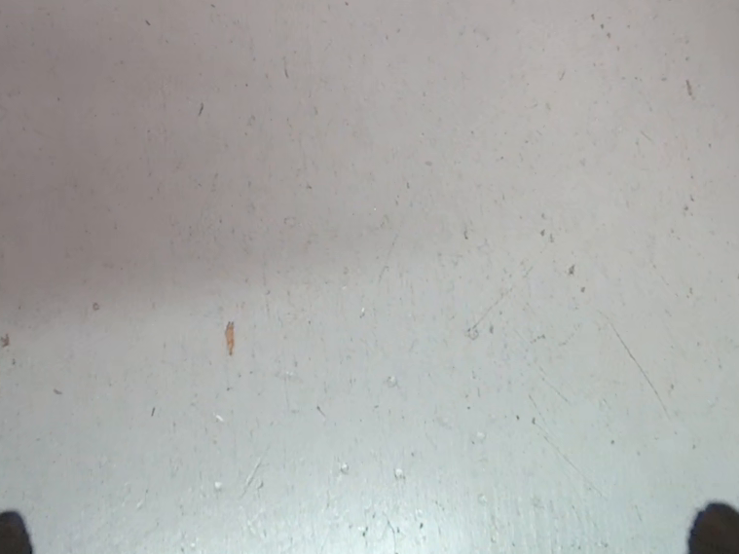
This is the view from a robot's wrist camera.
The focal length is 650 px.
Operator: Which object, the spot at (50, 65) or the spot at (455, 38), has more distance to the camera? Answer in a sentence.
Robot: I think the spot at (455, 38).
Operator: At what distance from the camera does the spot at (47, 379) appear? Answer in a sentence.
Robot: The camera is 0.196 metres from the spot at (47, 379).
Operator: what's the real distance the spot at (100, 234) to the spot at (50, 65)
Tell me briefly.
Robot: Approximately 0.052 metres.
Operator: What depth would a depth sensor at the camera report for the spot at (100, 234)? Tell me briefly.
Robot: Depth: 0.201 metres.
Operator: Please determine how far apart the spot at (455, 38) and the spot at (276, 299) are. Answer in a sentence.
Robot: It comes to 0.122 metres.
Operator: In the actual world, the spot at (219, 384) is how far from the spot at (394, 263)? Answer in a sentence.
Robot: It comes to 0.074 metres.
Operator: Depth reading at the spot at (219, 384)? Tell me briefly.
Robot: About 0.218 metres.
Operator: At what distance from the camera does the spot at (394, 263) appear? Tell me briefly.
Robot: Close to 0.245 metres.
